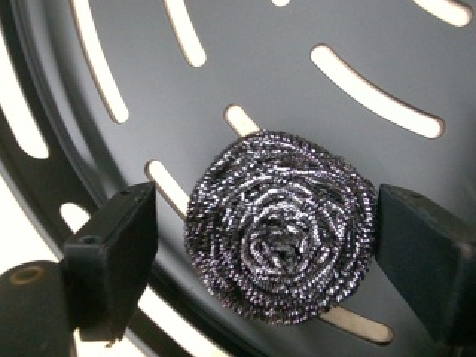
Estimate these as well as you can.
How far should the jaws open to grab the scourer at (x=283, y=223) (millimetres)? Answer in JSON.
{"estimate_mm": 56}

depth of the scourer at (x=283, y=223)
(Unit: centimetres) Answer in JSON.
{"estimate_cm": 9.2}

